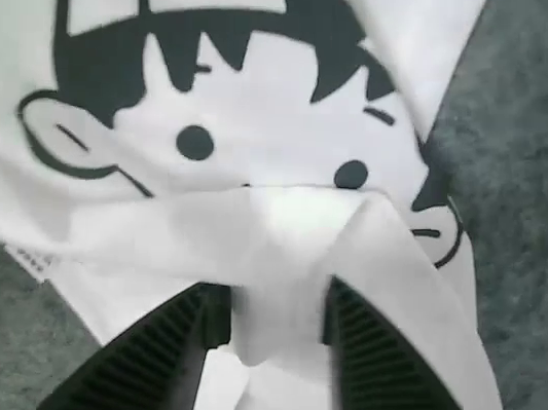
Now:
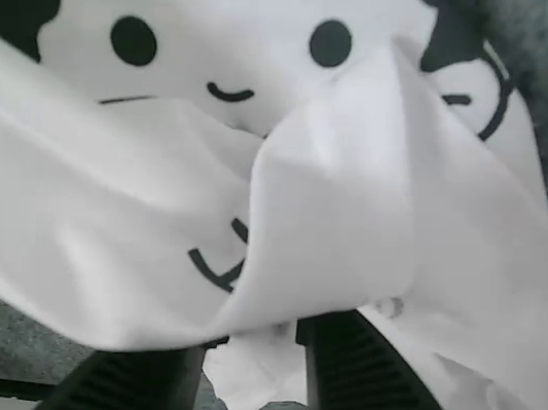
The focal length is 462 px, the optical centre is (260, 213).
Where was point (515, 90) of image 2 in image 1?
[464, 232]
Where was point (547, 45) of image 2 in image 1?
[489, 203]
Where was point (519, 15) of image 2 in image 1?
[473, 181]
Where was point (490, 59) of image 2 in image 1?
[452, 207]
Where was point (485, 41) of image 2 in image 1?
[449, 195]
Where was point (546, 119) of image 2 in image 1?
[484, 254]
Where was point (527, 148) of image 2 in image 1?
[471, 273]
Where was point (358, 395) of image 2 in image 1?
on the gripper
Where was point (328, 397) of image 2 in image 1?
on the gripper
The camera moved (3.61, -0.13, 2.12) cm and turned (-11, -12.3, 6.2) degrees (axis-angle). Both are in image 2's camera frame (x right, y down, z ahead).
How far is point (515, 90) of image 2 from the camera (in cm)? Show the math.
In image 1: (464, 232)
Lens distortion: small
Without the rotation = (464, 232) rotated by (11, 12.3, -6.2) degrees = (598, 107)
Disparity in x = 598 − 515 = 83 px
Pixels from centre = 598 − 260 = 338 px
Depth = (focal length × move right − pixels from centre × move ahead) ÷ disparity = (462 × 3.61 − 338 × 2.12) ÷ 83 = (1667.82 − 716.56) ÷ 83 = 951.26 ÷ 83 = 11.5 cm
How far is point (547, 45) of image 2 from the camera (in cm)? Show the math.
In image 1: (489, 203)
Lens distortion: small
Without the rotation = (489, 203) rotated by (11, 12.3, -6.2) degrees = (632, 69)
Disparity in x = 632 − 547 = 85 px
Pixels from centre = 632 − 260 = 372 px
Depth = (focal length × move right − pixels from centre × move ahead) ÷ disparity = (462 × 3.61 − 372 × 2.12) ÷ 85 = (1667.82 − 788.64) ÷ 85 = 879.18 ÷ 85 = 10.3 cm
